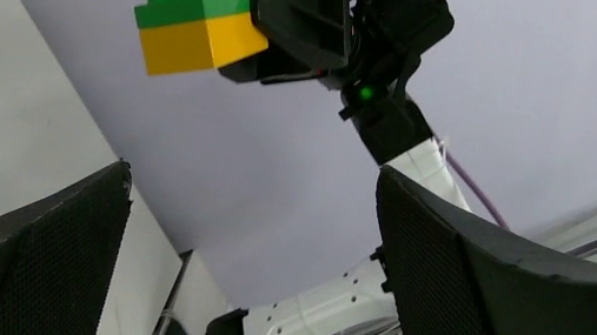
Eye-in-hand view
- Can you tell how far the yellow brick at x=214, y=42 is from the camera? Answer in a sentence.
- The distance between the lens and the yellow brick at x=214, y=42 is 7.2in.
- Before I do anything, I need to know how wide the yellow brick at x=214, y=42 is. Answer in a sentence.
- The real-world width of the yellow brick at x=214, y=42 is close to 0.7in.
